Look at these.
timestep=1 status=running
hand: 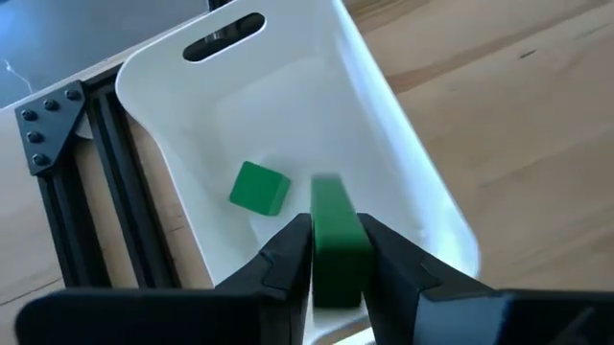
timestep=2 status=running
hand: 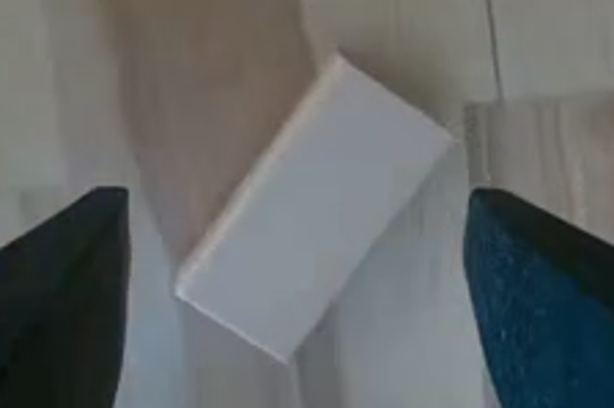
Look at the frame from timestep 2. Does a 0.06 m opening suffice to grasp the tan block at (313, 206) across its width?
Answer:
yes
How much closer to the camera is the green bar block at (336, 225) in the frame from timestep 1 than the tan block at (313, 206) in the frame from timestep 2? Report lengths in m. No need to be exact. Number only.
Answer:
0.10
